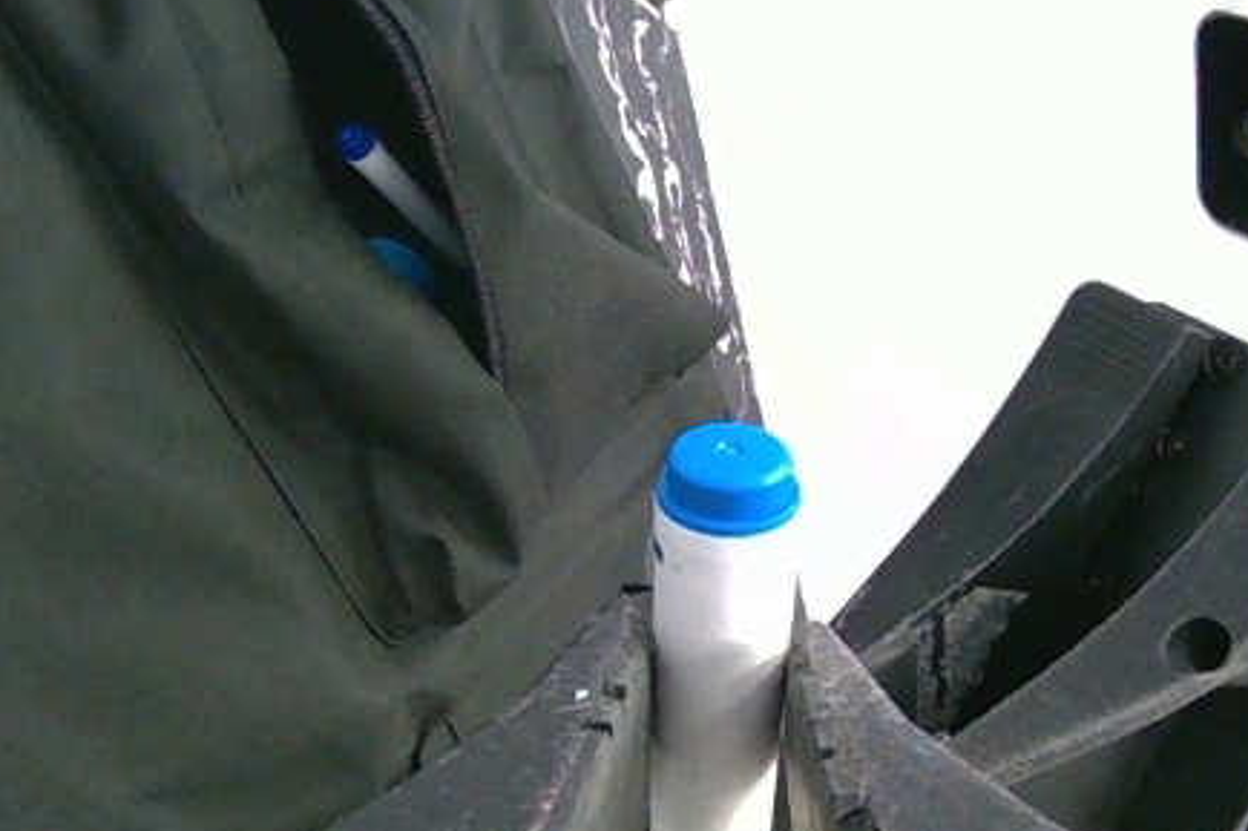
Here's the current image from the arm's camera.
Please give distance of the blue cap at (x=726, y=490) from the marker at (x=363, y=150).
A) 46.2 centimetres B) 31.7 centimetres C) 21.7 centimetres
C)

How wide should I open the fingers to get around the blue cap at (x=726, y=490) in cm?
1.4 centimetres

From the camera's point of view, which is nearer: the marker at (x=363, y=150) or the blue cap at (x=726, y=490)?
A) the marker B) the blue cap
B)

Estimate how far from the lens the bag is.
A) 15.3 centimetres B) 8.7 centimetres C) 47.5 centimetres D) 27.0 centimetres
D)

